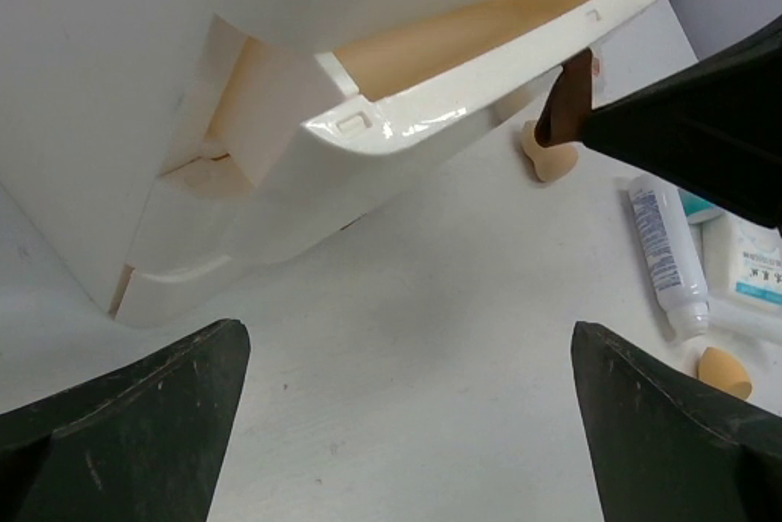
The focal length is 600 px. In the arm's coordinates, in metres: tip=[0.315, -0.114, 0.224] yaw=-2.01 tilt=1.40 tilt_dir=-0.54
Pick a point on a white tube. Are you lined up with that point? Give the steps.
White tube: at (674, 270)
Spot straight below the gripper: (208, 460)
Gap right in the image ≈ 0.360 m
Gap up in the image ≈ 0.193 m
Image right, in the arm's axes = (cos(yaw), sin(yaw)) = (cos(-2.01), sin(-2.01)) = (-0.425, -0.905)
Image up, in the arm's axes = (-sin(yaw), cos(yaw)) = (0.905, -0.425)
Move = gap right × image right + gap up × image up = 0.360 × (-0.425, -0.905) + 0.193 × (0.905, -0.425) = (0.022, -0.408) m
Target = tip + move = (0.315, -0.114) + (0.022, -0.408) = (0.337, -0.522) m
Distance to move = √(0.022² + (-0.408)²) = 0.409 m
Lined up (within 0.02 m)? 0.409 ≥ 0.02, so no
